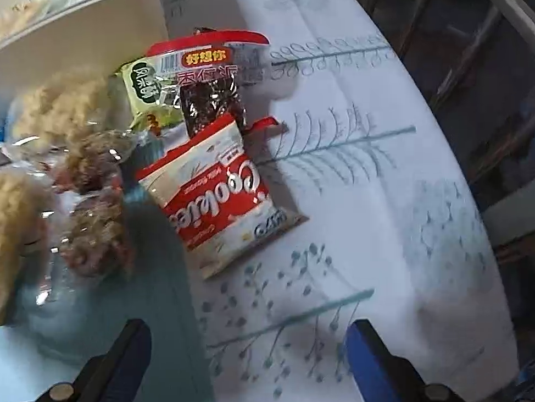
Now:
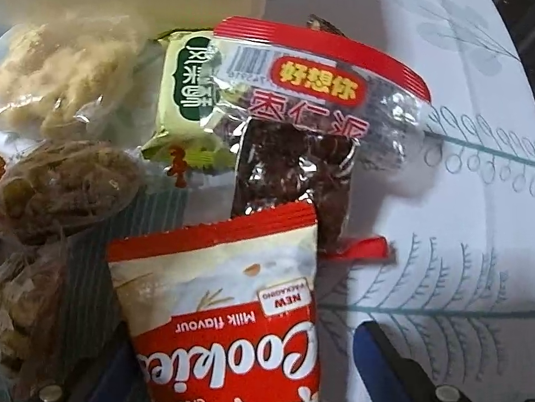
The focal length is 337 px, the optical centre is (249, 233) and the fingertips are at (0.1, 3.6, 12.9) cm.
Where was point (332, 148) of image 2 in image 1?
[223, 84]
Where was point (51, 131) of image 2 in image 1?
[75, 136]
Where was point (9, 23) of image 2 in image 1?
[14, 94]
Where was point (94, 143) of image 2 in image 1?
[103, 131]
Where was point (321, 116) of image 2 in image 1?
[212, 72]
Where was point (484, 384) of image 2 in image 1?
[386, 177]
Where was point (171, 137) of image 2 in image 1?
[144, 114]
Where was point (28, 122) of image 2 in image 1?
[57, 138]
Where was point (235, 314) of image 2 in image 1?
[211, 172]
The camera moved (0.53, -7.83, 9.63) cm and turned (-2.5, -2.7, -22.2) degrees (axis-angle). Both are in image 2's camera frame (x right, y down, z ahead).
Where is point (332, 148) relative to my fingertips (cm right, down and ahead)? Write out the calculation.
Same point in image 1: (223, 84)
Lens distortion: too large to triangulate
Depth by eye ≈ 11.3 cm
Right of the camera ≈ 2.9 cm
Down from the camera ≈ -3.0 cm
From the fingertips = (right, down, depth) − fingertips = (2.9, -3.0, 11.3) − (0.1, 3.6, 12.9) = (2.8, -6.6, -1.6) cm
Between the fingers? no
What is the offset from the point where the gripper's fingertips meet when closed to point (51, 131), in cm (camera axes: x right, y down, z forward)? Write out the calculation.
Same point in image 1: (75, 136)
Lens distortion: large, but it has little effect on this depth
Without the rotation = (75, 136) rotated by (2.5, 2.7, 22.2) degrees = (143, 67)
Shift in x = 143 − 51 = 92 px
Pixels from centre = 143 − 249 = -106 px
Depth = (focal length × move right − pixels from centre × move ahead) ÷ shift = (337 × 0.53 − (-106) × 9.63) ÷ 92 = (178.61 − (-1020.78)) ÷ 92 = 1199.39 ÷ 92 = 13.0 cm
Right of the camera ≈ -9.0 cm
Down from the camera ≈ -4.6 cm
From the fingertips = (right, down, depth) − fingertips = (-9.0, -4.6, 13.0) − (0.1, 3.6, 12.9) = (-9.1, -8.2, 0.1) cm
Between the fingers? no
